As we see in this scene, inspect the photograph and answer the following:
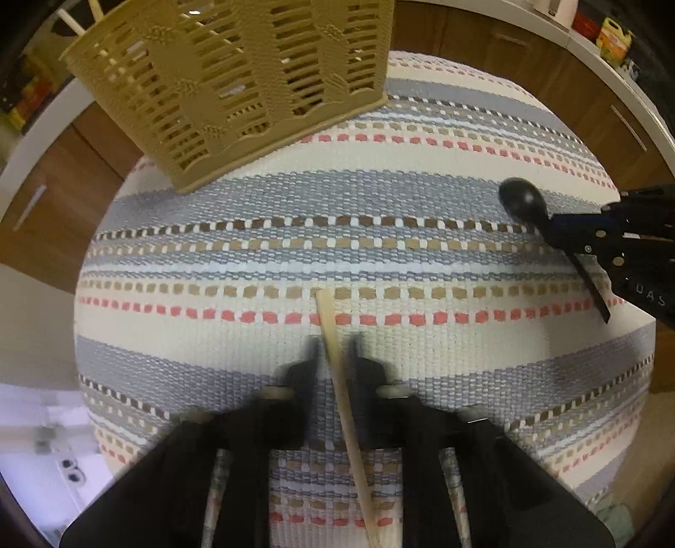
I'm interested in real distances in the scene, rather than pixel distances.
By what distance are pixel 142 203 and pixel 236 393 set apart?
0.167 metres

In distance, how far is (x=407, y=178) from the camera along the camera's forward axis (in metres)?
0.154

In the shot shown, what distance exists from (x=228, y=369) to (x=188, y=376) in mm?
30

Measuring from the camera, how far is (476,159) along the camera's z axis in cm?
15.7

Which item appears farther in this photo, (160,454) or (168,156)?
(168,156)

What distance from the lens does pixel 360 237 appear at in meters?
0.145

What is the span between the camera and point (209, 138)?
132 millimetres

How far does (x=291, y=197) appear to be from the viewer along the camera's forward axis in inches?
6.07

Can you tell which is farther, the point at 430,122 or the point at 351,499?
the point at 430,122

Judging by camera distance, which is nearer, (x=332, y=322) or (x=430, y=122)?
(x=332, y=322)

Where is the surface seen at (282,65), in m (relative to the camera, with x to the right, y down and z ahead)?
(-0.031, -0.120, 0.108)

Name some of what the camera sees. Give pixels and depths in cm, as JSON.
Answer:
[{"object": "basket", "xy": [236, 84], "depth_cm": 10.6}, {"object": "cloth", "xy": [422, 169], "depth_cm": 15.6}, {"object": "stick", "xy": [327, 312], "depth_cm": 13.5}]

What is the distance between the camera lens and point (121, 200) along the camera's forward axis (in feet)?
0.541

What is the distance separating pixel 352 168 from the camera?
0.158 metres

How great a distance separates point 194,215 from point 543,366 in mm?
251

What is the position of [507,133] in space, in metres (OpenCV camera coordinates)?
(0.149, -0.128, 0.165)

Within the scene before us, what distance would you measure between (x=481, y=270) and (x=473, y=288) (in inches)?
0.51

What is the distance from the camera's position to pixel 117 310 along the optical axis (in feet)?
0.460
